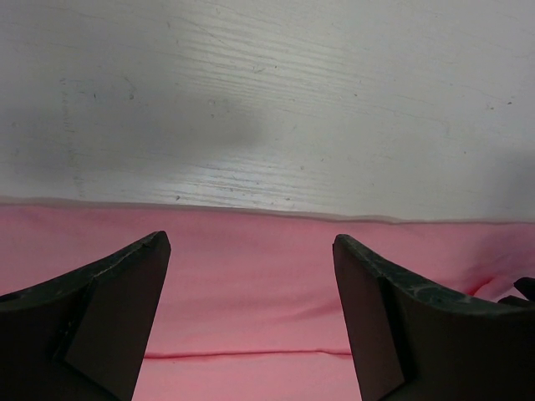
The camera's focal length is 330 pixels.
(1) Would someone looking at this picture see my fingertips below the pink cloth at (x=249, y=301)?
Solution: No.
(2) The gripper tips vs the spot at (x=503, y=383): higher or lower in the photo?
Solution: Higher.
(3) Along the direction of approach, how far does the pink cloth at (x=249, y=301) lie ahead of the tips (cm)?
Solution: Approximately 1.8 cm.
